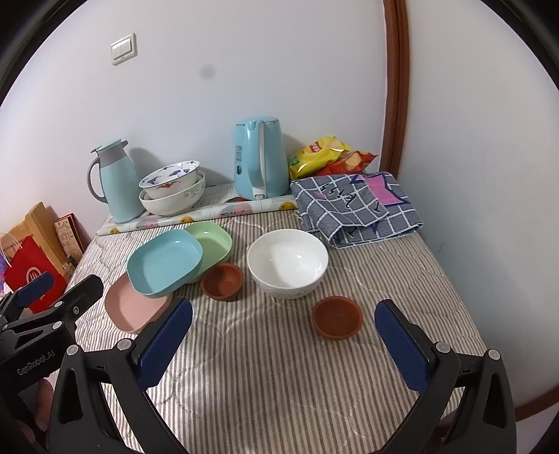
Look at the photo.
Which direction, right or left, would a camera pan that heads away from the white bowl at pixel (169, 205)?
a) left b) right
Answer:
b) right
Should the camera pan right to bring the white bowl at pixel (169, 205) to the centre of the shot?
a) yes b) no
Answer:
b) no
